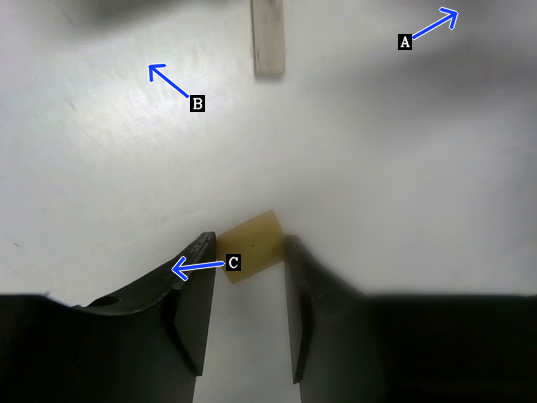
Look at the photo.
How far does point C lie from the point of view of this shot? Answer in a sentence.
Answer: In camera coordinates, point C has a depth of 9.9 centimeters.
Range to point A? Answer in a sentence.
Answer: The depth at point A is 24.4 centimeters.
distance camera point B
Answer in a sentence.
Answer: The distance from the camera to point B comes out to 21.3 centimeters.
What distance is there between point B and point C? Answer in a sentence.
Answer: The 3D distance between point B and point C comes to 16.5 centimeters.
